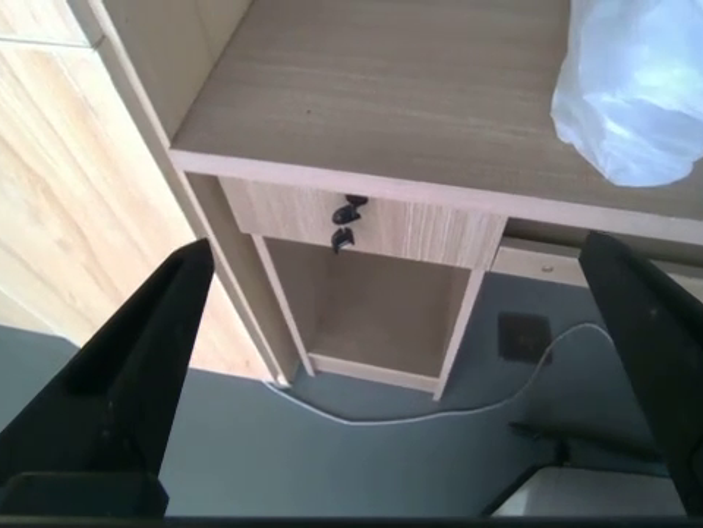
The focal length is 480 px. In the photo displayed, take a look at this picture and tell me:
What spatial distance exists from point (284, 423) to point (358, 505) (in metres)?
0.22

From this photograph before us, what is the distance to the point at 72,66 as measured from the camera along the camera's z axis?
14.39 inches

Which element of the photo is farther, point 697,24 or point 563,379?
point 563,379

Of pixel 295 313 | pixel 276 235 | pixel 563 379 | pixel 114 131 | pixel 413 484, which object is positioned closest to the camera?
pixel 114 131

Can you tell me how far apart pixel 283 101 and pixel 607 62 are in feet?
0.94

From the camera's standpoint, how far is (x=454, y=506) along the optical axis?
92.0 centimetres

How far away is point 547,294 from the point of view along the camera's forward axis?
3.769 feet

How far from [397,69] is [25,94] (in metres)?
0.34

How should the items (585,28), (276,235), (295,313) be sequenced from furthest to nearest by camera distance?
(295,313), (276,235), (585,28)

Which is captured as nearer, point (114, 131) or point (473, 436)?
point (114, 131)

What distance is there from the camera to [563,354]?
1065 mm

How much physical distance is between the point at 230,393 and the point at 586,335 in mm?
822

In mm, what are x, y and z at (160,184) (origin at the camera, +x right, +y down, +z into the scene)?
(-192, -80, 474)

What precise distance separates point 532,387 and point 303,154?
0.82 meters

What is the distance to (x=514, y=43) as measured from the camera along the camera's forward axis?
518mm

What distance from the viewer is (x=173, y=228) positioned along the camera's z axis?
1.782ft

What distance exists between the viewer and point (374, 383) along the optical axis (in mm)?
1055

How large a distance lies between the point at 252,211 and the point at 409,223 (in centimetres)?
17.7

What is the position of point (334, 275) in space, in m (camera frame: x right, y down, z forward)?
(-0.038, 0.026, 1.052)

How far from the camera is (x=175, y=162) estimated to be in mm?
466

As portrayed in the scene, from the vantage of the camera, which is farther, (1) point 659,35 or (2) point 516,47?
(2) point 516,47

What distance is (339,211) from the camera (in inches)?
18.11

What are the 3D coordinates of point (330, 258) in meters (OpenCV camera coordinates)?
(-0.046, -0.010, 1.020)
